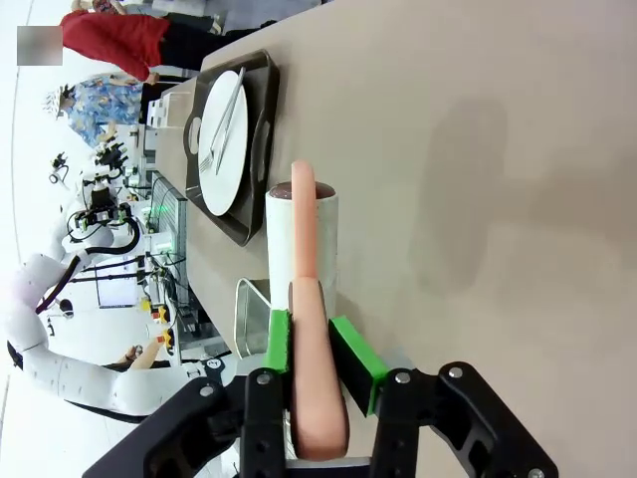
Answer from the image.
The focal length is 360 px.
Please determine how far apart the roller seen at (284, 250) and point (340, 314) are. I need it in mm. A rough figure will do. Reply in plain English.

It comes to 204 mm.

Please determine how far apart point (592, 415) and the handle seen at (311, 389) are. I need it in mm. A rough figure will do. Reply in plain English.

It comes to 197 mm.

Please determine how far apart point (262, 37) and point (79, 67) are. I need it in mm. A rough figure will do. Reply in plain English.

It comes to 4757 mm.

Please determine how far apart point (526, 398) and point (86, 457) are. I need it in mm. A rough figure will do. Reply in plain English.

It comes to 3292 mm.

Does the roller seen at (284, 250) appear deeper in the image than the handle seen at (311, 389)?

yep

